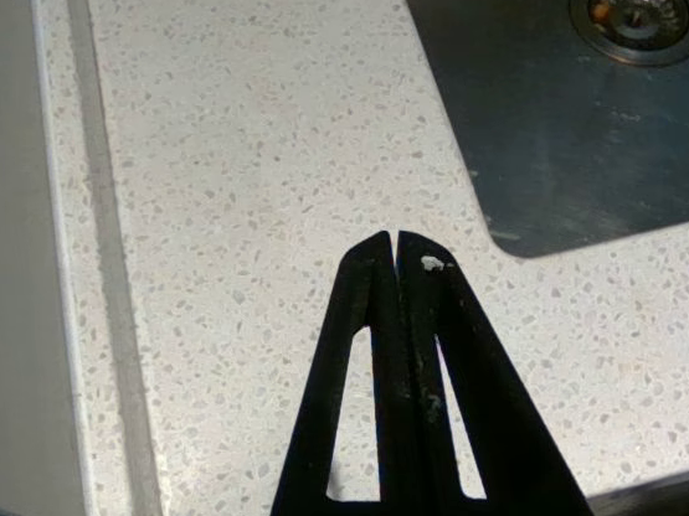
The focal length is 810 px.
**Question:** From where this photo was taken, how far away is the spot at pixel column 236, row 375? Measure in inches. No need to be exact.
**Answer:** About 13 in.

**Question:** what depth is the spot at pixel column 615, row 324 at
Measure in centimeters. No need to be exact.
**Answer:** About 34 cm.

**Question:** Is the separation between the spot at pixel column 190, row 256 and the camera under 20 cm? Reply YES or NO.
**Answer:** NO.

